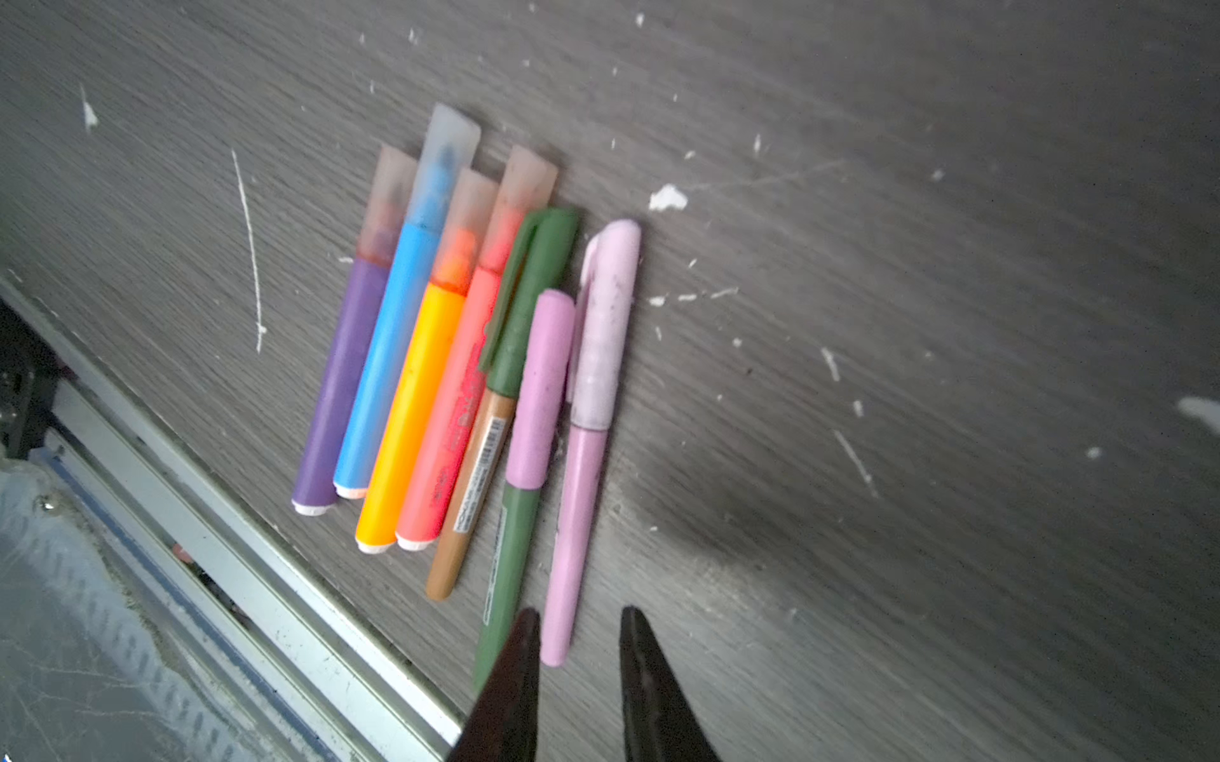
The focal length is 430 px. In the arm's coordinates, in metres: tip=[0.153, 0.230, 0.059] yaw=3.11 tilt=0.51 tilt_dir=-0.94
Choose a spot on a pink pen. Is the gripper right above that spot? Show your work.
Pink pen: pixel (581, 515)
Where the gripper would land: (642, 540)
Offset right in the image ≈ -0.017 m
Offset up in the image ≈ 0.009 m
Image right, in the arm's axes = (cos(yaw), sin(yaw)) = (cos(3.11), sin(3.11)) = (-1.000, 0.032)
Image up, in the arm's axes = (-sin(yaw), cos(yaw)) = (-0.032, -1.000)
Move = offset right × image right + offset up × image up = -0.017 × (-1.000, 0.032) + 0.009 × (-0.032, -1.000) = (0.017, -0.010) m
Goal = tip + move = (0.153, 0.230) + (0.017, -0.010) = (0.170, 0.220) m
Distance to move = √(0.017² + (-0.010)²) = 0.01972 m
Lined up (within 0.02 m)? 0.01972 < 0.02, so yes
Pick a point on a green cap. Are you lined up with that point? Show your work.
Green cap: pixel (535, 296)
Where the gripper would land: (642, 540)
Offset right in the image ≈ -0.030 m
Offset up in the image ≈ 0.073 m
Image right, in the arm's axes = (cos(yaw), sin(yaw)) = (cos(3.11), sin(3.11)) = (-1.000, 0.032)
Image up, in the arm's axes = (-sin(yaw), cos(yaw)) = (-0.032, -1.000)
Move = offset right × image right + offset up × image up = -0.030 × (-1.000, 0.032) + 0.073 × (-0.032, -1.000) = (0.028, -0.074) m
Goal = tip + move = (0.153, 0.230) + (0.028, -0.074) = (0.181, 0.156) m
Distance to move = √(0.028² + (-0.074)²) = 0.079 m
Lined up (within 0.02 m)? 0.079 ≥ 0.02, so no
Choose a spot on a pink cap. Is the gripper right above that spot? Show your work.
Pink cap: pixel (542, 389)
Where the gripper would land: (642, 540)
Offset right in the image ≈ -0.026 m
Offset up in the image ≈ 0.046 m
Image right, in the arm's axes = (cos(yaw), sin(yaw)) = (cos(3.11), sin(3.11)) = (-1.000, 0.032)
Image up, in the arm's axes = (-sin(yaw), cos(yaw)) = (-0.032, -1.000)
Move = offset right × image right + offset up × image up = -0.026 × (-1.000, 0.032) + 0.046 × (-0.032, -1.000) = (0.025, -0.047) m
Goal = tip + move = (0.153, 0.230) + (0.025, -0.047) = (0.178, 0.183) m
Distance to move = √(0.025² + (-0.047)²) = 0.053 m
Lined up (within 0.02 m)? 0.053 ≥ 0.02, so no
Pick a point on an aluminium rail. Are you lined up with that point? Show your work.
Aluminium rail: pixel (216, 528)
Where the gripper would land: (642, 540)
Offset right in the image ≈ -0.203 m
Offset up in the image ≈ -0.021 m, ignoring height (the point only appears above the landing spot because of the viewpoint)
Image right, in the arm's axes = (cos(yaw), sin(yaw)) = (cos(3.11), sin(3.11)) = (-1.000, 0.032)
Image up, in the arm's axes = (-sin(yaw), cos(yaw)) = (-0.032, -1.000)
Move = offset right × image right + offset up × image up = -0.203 × (-1.000, 0.032) + (-0.021) × (-0.032, -1.000) = (0.204, 0.015) m
Goal = tip + move = (0.153, 0.230) + (0.204, 0.015) = (0.357, 0.245) m
Distance to move = √(0.204² + 0.015²) = 0.205 m
Lined up (within 0.02 m)? 0.205 ≥ 0.02, so no
